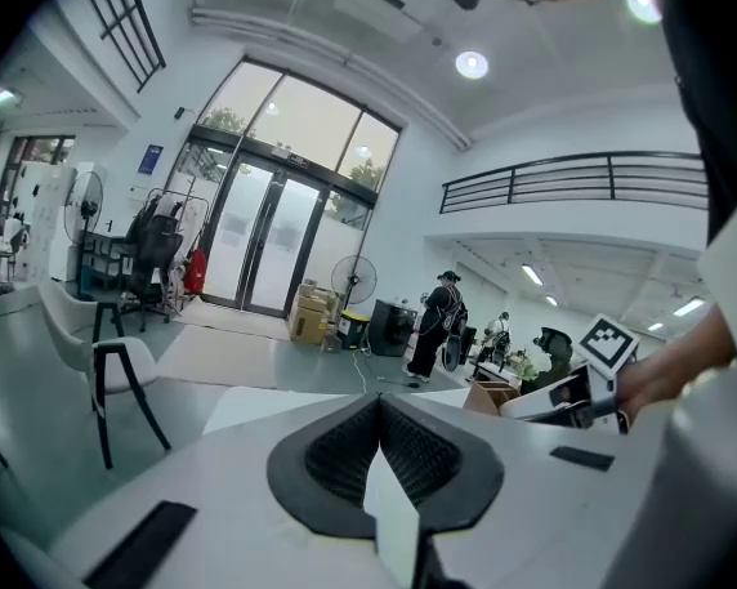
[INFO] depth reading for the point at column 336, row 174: 3.18 metres
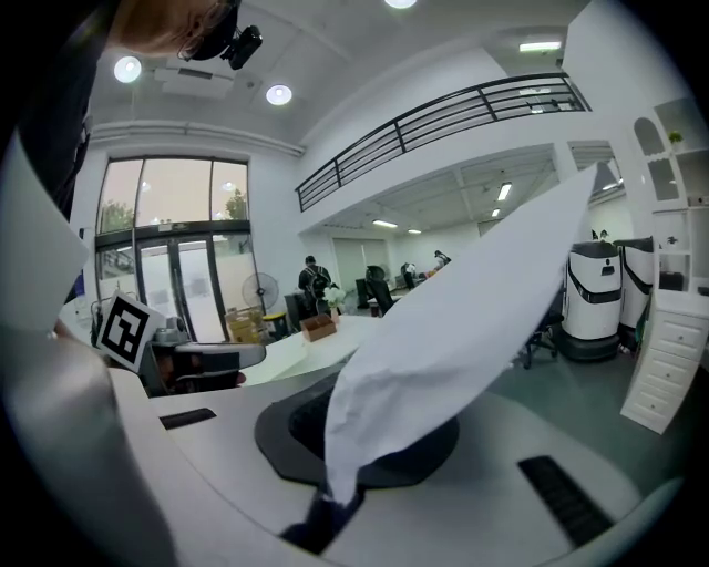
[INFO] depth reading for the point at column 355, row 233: 6.12 metres
